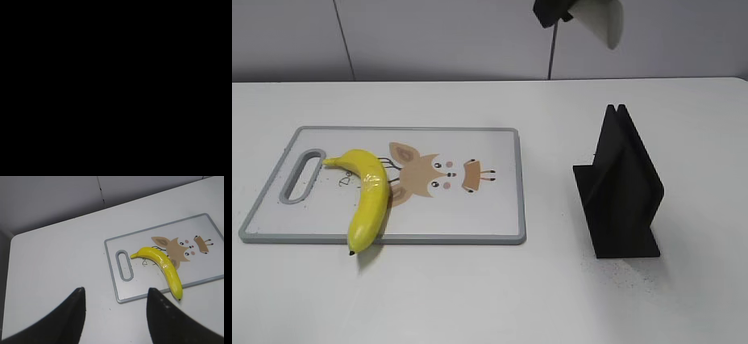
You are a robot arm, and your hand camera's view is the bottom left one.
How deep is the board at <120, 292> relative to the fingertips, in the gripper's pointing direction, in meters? 0.338m
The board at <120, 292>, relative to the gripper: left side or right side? Right
